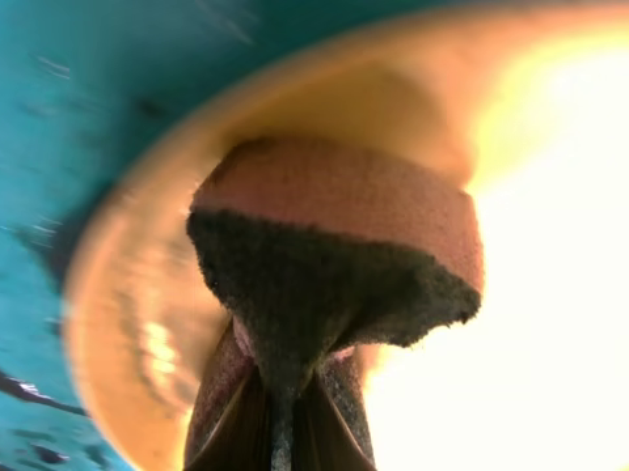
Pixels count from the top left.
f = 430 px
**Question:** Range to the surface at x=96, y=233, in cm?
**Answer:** 9.8 centimetres

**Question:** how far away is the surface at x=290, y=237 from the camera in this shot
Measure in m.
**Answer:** 0.071 metres

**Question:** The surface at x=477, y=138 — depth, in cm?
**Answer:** 8.4 centimetres

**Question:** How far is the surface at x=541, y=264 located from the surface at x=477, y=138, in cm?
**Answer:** 3.7 centimetres

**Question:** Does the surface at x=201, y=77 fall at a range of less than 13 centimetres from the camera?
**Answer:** yes

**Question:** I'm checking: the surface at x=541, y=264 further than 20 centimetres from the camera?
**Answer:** no

